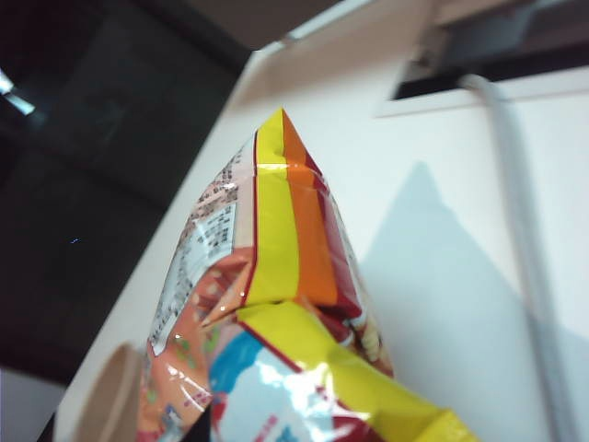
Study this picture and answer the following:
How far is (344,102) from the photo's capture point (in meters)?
0.396

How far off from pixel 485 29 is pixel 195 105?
2.696m

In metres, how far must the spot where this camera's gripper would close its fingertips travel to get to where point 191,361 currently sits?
0.019

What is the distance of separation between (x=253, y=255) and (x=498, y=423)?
12.3cm

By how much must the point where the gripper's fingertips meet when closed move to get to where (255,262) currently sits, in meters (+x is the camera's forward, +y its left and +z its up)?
(0.013, 0.003, 0.026)

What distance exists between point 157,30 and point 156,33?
1.8cm

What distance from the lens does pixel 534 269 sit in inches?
7.01

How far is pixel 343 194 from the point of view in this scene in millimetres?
323

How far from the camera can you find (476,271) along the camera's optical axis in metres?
0.200

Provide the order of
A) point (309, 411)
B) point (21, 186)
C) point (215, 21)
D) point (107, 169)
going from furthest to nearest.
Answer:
point (107, 169) → point (21, 186) → point (215, 21) → point (309, 411)

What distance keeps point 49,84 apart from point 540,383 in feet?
8.994

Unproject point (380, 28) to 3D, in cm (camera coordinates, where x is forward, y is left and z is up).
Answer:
(40.6, -7.8, 18.5)

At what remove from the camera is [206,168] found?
0.690 meters

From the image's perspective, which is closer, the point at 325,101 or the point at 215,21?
the point at 325,101

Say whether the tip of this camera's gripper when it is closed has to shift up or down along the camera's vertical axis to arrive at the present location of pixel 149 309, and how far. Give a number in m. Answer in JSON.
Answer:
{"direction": "down", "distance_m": 0.087}

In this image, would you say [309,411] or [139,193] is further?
[139,193]

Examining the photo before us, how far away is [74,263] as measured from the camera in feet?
8.100

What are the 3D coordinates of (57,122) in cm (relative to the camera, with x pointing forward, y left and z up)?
(235.7, 135.7, 54.7)

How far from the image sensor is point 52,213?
2.384 metres

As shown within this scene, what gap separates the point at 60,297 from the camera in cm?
244.0

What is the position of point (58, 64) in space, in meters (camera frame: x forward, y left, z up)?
(2.340, 1.344, 0.861)

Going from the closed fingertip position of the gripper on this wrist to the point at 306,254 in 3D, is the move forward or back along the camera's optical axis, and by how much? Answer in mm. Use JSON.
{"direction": "forward", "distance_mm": 20}

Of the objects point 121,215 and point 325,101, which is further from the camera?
point 121,215

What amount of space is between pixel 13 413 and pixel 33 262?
1.590m

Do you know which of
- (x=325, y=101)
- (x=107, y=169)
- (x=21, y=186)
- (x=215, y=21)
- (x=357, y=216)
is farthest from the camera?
(x=107, y=169)

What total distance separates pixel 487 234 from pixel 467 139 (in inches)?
2.64

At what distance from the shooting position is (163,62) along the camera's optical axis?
2635mm
